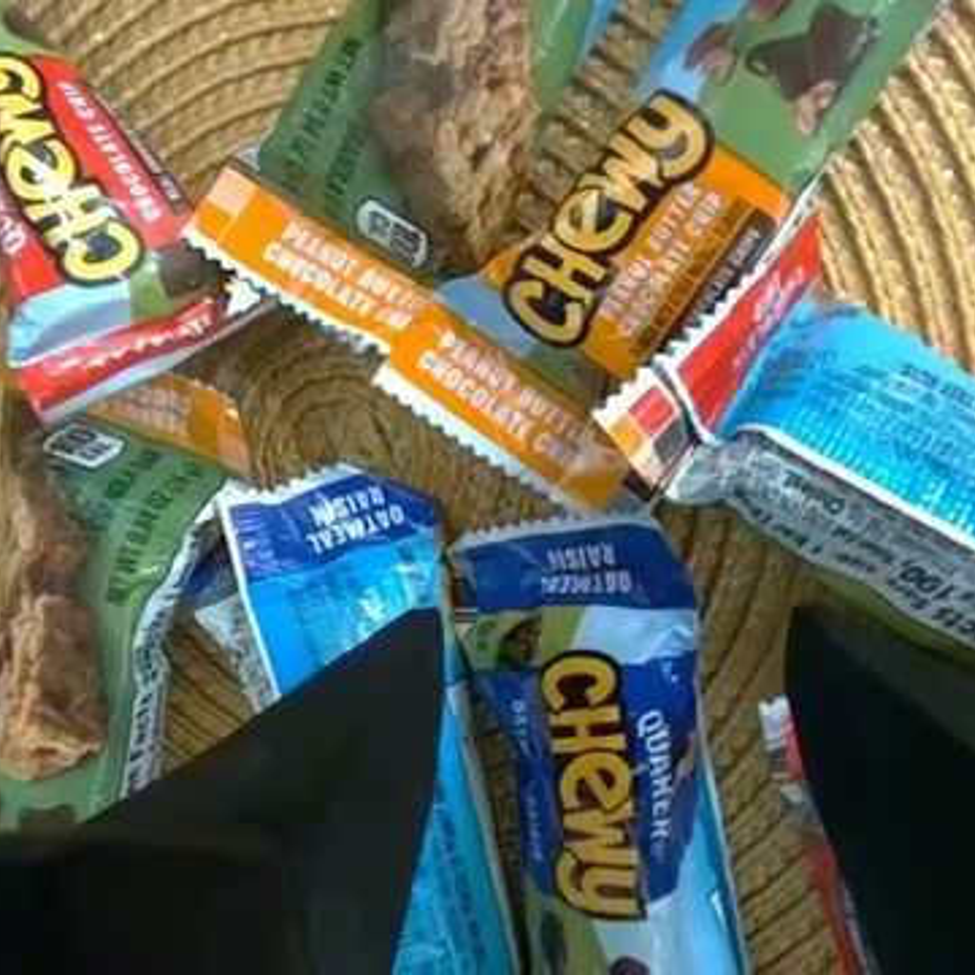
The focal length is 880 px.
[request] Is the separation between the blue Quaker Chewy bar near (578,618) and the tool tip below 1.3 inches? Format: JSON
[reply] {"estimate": true}
